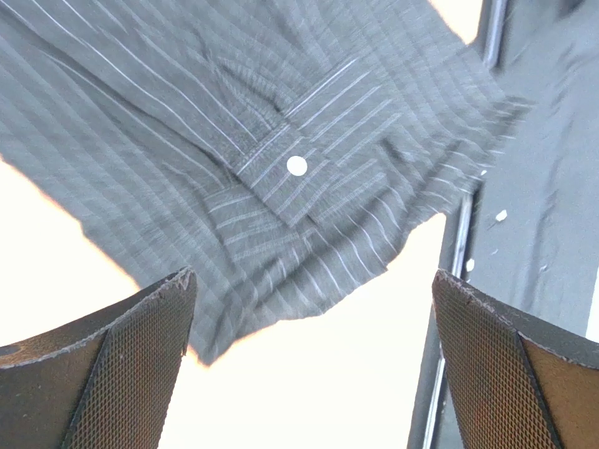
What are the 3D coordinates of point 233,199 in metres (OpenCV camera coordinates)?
(-0.044, -0.017, 0.276)

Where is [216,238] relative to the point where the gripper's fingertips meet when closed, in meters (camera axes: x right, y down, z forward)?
(-0.061, -0.011, 0.127)

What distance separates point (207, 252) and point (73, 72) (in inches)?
5.45

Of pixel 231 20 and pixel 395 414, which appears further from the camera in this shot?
pixel 395 414

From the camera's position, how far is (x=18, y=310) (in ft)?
0.869

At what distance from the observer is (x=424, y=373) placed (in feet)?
1.022

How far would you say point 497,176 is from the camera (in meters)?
0.304

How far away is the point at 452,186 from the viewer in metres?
0.301

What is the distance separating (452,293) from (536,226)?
23.4 centimetres

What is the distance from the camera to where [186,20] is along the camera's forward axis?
10.15 inches

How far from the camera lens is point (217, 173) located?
0.273 m

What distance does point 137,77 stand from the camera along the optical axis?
25.9 cm

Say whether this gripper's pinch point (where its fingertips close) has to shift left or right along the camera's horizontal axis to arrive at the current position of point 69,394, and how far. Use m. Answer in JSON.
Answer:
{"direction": "left", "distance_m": 0.046}

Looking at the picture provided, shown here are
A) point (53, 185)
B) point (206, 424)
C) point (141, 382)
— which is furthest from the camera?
point (206, 424)

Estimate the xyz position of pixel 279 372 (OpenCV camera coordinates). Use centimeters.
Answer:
(-1.4, 10.8, 29.3)

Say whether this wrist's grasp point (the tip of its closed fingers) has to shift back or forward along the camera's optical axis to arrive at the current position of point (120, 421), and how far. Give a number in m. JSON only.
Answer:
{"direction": "back", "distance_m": 0.056}

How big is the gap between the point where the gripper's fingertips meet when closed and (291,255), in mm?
138

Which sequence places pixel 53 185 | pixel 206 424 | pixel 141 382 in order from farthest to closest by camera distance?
pixel 206 424
pixel 53 185
pixel 141 382

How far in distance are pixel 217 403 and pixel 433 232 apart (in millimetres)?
201

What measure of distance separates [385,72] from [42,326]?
11.35 inches

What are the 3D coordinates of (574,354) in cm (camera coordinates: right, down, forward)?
(5.1, 2.4, 7.2)

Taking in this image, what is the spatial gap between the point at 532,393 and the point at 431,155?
0.789ft

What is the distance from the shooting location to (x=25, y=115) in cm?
25.4

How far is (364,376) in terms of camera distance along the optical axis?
304 mm

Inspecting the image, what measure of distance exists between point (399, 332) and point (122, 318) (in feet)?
0.811

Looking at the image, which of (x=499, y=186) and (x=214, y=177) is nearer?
(x=214, y=177)

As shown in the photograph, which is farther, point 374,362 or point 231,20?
point 374,362
